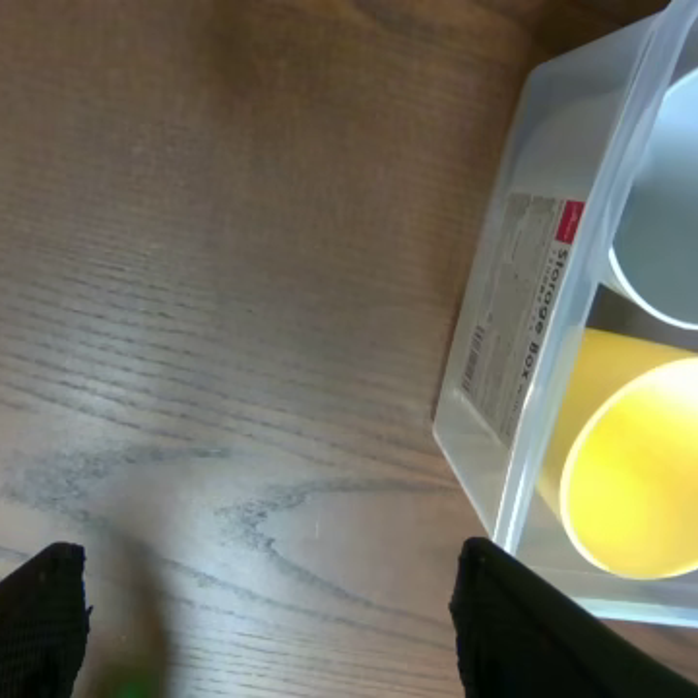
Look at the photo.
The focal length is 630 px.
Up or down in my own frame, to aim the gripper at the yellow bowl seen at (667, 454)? The gripper should go down.
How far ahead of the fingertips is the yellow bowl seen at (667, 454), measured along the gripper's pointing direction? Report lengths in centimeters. Around 11.5 centimeters to go.
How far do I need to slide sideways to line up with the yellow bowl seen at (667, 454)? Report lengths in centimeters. Close to 14.9 centimeters to the right.
